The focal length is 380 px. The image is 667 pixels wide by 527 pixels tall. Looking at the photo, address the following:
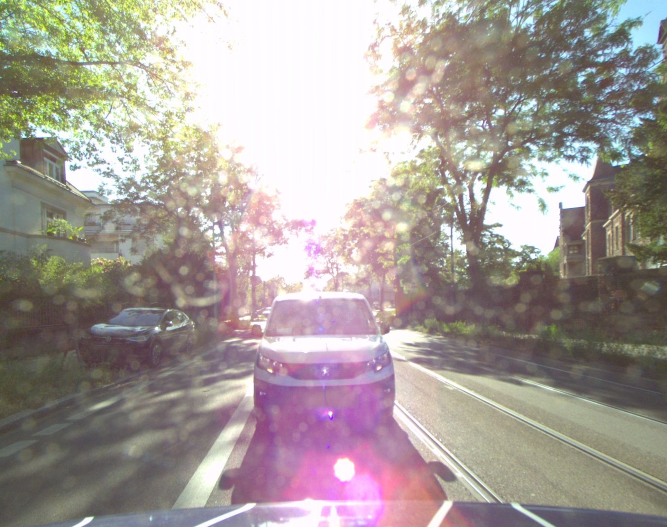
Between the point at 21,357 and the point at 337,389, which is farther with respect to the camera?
the point at 21,357

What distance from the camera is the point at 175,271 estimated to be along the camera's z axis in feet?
90.1

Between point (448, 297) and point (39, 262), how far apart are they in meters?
24.1

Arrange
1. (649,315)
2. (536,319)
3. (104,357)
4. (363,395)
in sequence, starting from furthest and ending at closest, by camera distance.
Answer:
(536,319) > (649,315) > (104,357) > (363,395)

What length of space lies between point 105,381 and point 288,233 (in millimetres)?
32414

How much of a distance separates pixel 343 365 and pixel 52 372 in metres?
6.41

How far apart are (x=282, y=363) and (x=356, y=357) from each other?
901 mm

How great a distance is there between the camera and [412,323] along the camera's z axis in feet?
80.7

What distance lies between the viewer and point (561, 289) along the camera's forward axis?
1574 cm

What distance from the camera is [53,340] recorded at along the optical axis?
39.5 feet

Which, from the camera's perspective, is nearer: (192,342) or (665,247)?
(192,342)

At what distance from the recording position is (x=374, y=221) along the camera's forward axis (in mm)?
30550

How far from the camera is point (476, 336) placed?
1536 cm

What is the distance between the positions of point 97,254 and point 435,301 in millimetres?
32076

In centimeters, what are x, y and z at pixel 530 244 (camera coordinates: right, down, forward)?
(3854, -331, 7834)

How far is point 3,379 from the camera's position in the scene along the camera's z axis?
20.0 feet

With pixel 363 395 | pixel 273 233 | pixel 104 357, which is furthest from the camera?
pixel 273 233

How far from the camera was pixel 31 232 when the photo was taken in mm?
18572

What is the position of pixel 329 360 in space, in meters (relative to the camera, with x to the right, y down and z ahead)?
(-0.05, 1.16, 4.47)

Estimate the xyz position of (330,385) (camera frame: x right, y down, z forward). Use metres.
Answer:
(-0.04, 1.34, 4.07)

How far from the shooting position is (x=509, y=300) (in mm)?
19393

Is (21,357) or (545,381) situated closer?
(545,381)

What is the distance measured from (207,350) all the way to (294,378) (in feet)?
38.9
